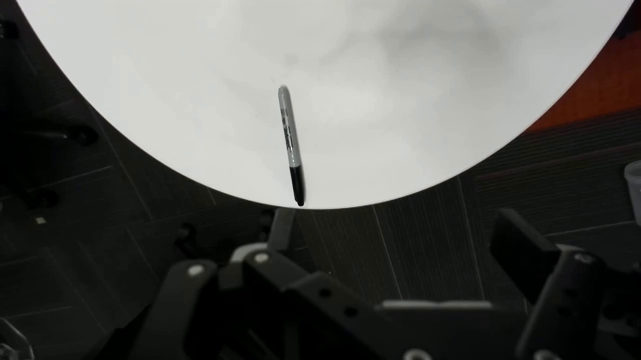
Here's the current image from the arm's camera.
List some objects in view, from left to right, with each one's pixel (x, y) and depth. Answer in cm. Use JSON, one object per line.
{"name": "black office chair", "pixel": [15, 176], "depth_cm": 144.7}
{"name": "black and gray marker", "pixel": [284, 99], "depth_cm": 37.9}

